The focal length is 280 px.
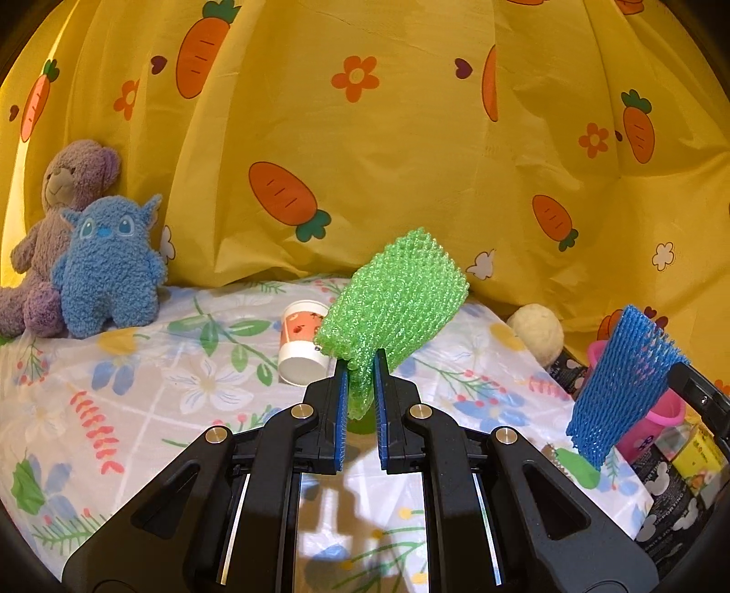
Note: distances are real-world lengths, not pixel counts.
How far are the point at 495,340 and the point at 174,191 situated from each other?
544 mm

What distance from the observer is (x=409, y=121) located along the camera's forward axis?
33.6cm

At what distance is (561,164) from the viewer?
0.436 m

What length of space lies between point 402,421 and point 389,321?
5.8 cm

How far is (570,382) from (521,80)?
679mm

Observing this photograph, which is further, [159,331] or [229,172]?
[229,172]

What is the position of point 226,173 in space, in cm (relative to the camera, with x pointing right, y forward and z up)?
(-18.3, 32.0, 15.9)

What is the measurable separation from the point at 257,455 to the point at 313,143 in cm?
43.5

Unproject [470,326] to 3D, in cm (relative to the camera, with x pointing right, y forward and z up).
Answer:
(18.2, 43.6, -5.9)

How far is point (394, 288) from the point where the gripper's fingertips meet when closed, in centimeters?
4.1

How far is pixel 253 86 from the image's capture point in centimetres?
29.6

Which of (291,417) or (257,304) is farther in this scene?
(257,304)

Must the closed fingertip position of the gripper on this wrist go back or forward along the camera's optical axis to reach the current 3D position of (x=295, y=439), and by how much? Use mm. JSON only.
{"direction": "back", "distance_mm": 64}

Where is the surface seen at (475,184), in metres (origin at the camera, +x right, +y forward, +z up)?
(0.167, 0.362, 0.156)

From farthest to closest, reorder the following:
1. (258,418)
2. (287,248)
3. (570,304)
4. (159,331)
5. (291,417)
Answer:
(570,304) > (287,248) > (159,331) > (258,418) > (291,417)

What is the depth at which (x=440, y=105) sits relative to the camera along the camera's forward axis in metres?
0.309

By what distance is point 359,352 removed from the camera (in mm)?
111

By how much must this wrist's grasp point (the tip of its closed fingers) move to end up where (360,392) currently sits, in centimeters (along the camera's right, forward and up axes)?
(0.0, -1.4, -1.0)

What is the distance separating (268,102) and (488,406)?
53.0cm

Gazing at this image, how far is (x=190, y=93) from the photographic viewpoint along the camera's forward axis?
281 mm

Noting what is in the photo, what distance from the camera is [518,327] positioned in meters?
0.496

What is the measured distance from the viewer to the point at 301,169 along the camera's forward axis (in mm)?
413

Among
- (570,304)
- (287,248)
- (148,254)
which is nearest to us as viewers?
(148,254)

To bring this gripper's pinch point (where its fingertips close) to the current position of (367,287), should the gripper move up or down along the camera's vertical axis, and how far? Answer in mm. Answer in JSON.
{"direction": "up", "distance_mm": 36}

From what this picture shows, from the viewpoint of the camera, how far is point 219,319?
0.353m

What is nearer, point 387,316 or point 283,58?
point 387,316

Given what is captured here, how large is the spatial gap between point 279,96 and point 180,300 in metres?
0.353
